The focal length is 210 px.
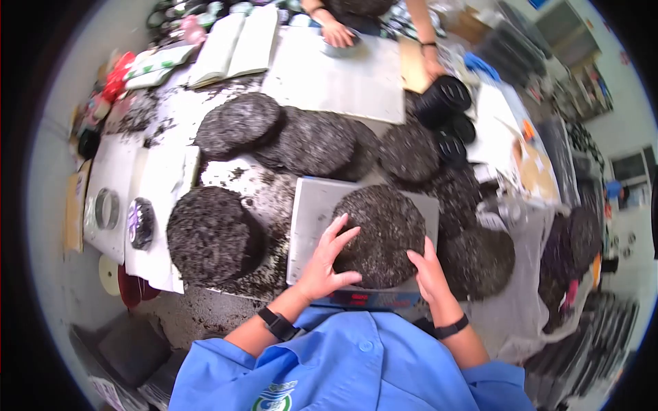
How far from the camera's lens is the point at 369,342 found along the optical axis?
10.37 inches

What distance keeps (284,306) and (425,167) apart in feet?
1.885

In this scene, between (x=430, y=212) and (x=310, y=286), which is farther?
(x=430, y=212)

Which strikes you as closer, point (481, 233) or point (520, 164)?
point (481, 233)

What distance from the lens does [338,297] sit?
18.91 inches

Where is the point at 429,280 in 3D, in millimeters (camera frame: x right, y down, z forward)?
(148, 126, 351)

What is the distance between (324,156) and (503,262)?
2.022 ft

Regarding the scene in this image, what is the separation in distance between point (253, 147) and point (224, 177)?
14.4 centimetres

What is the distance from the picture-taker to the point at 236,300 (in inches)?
42.99

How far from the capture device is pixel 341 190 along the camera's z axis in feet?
1.462

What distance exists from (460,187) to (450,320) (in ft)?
1.651

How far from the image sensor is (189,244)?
326mm

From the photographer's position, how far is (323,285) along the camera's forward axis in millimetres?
327

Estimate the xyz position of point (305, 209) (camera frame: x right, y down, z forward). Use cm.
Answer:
(-9.1, -0.5, 43.6)

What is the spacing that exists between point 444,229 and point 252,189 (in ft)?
2.053

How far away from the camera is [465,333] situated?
284mm

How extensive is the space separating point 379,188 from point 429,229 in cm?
16.7

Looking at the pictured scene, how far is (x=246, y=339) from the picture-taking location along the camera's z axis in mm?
265

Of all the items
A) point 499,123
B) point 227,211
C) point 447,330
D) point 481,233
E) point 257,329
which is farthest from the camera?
point 499,123

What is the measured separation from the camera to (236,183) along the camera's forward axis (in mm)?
577

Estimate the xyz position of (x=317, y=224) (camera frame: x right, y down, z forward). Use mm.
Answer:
(-63, 27, 433)

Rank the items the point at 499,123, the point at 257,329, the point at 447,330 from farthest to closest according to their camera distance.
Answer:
the point at 499,123
the point at 447,330
the point at 257,329

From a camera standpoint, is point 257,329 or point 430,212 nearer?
point 257,329
